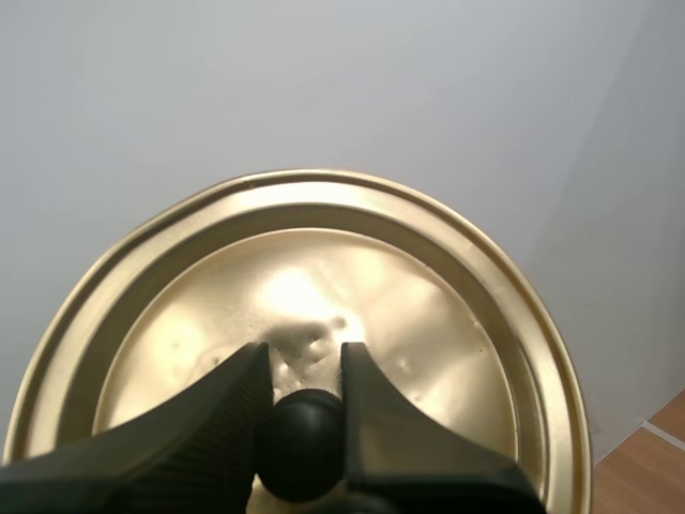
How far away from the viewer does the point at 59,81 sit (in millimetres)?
281

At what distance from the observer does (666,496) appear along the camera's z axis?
20.73 inches

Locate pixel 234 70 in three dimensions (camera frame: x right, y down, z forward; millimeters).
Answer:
(-88, -142, 319)

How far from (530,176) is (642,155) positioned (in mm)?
177

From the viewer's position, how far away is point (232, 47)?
315 mm

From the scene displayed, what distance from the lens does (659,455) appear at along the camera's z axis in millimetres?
569

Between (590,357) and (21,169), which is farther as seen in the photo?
(590,357)

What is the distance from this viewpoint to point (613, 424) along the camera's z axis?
1.938 feet

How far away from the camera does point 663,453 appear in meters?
0.570

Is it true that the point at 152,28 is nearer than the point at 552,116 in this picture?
Yes

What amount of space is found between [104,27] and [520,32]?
36.3cm

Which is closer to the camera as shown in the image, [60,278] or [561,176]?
[60,278]

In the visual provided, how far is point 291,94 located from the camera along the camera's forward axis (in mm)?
337

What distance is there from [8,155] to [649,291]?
2.319 ft

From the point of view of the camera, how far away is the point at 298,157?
348 mm

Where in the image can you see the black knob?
(302, 448)

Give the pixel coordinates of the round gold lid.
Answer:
(439, 311)

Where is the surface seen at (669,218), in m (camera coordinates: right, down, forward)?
(0.422, -0.046, 0.543)

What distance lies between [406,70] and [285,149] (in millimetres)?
132
